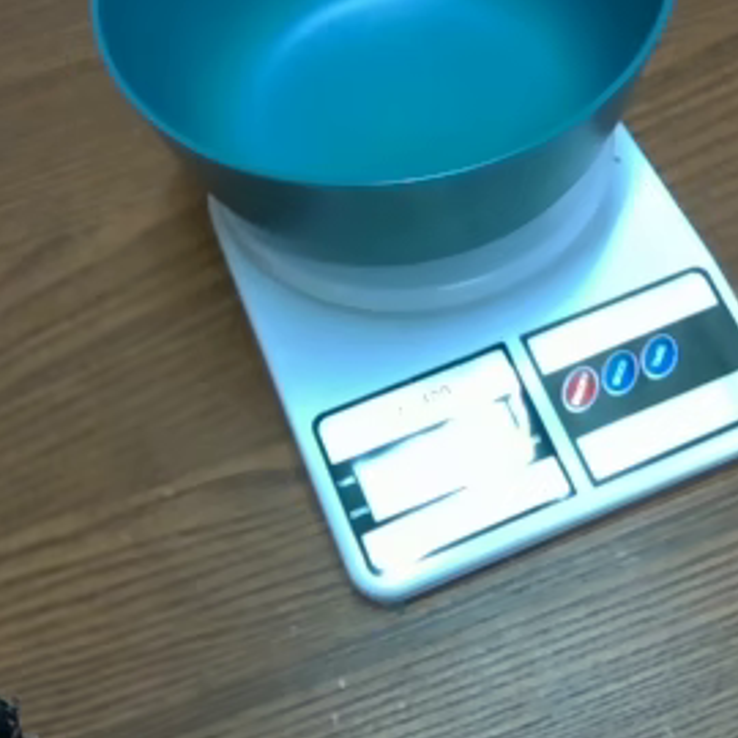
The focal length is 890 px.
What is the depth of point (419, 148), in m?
0.301
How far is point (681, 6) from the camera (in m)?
0.383
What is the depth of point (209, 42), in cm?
29.6
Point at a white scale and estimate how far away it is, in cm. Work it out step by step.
Pixel: (528, 378)
Edges: (285, 412), (697, 235)
Apparent span = √((697 − 285)² + (412 − 235)²) = 448 px
Physical span ≈ 15.1 cm
Depth = focal length × physical span / apparent span = 890 × 15.1 / 448 = 30.0 cm
